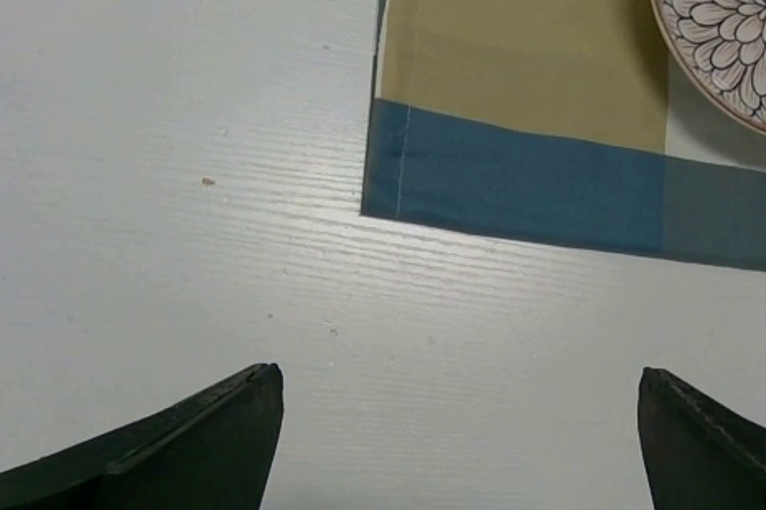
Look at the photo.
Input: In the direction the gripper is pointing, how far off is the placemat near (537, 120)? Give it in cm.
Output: Around 25.1 centimeters.
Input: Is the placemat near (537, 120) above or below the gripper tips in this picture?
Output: Above.
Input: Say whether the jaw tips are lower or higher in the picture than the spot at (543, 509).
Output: Higher.
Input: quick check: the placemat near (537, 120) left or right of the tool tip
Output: Right.
